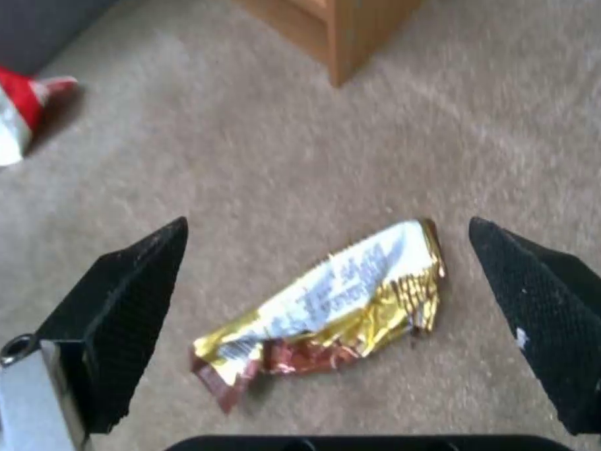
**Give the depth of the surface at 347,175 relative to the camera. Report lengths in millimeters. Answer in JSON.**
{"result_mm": 339}

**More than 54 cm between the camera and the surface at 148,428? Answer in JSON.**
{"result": false}

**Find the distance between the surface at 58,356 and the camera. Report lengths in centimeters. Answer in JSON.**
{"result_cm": 6.7}

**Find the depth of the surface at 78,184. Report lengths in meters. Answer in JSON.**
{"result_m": 0.381}

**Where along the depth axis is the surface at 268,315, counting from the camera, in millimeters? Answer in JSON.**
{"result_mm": 267}

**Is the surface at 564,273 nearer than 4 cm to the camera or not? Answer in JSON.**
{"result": false}

